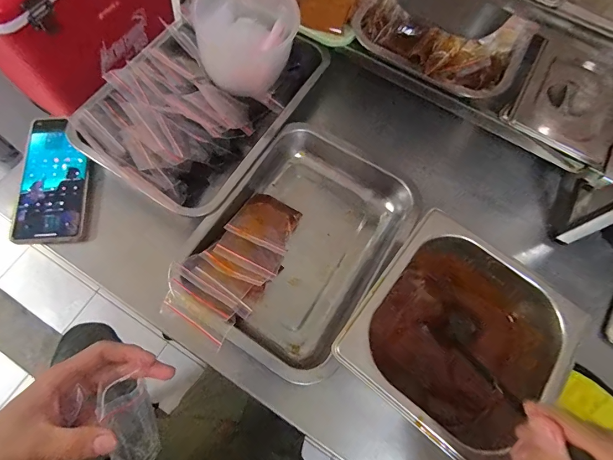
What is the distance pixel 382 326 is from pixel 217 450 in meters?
0.289

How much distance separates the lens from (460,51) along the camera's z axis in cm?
42.7

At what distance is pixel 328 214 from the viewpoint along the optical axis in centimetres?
45.3

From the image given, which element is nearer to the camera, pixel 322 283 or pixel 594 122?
pixel 322 283

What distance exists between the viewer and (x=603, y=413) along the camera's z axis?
0.392 meters

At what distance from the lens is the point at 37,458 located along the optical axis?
25.2cm

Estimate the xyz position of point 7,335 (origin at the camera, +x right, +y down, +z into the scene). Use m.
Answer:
(-0.952, 0.336, 1.062)

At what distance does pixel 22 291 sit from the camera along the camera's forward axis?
42.86 inches

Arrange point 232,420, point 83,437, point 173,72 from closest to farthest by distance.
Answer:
point 83,437 < point 173,72 < point 232,420

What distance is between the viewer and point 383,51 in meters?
0.465

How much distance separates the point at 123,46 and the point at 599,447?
0.878 meters

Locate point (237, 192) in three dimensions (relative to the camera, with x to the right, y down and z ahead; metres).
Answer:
(-0.080, -0.042, 0.402)

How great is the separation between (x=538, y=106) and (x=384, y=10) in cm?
22.4

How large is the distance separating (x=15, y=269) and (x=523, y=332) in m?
1.361

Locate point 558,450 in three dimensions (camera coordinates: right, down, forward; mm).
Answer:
(143, 126, 230)

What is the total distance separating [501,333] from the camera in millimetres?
364

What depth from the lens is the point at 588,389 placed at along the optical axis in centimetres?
40.9

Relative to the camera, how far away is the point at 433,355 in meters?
0.369

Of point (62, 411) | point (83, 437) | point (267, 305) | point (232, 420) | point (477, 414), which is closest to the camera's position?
point (83, 437)

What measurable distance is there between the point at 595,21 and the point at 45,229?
21.28 inches

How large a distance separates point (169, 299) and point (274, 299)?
0.115m

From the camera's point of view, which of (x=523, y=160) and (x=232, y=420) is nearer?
(x=232, y=420)

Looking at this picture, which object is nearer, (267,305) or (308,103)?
(267,305)
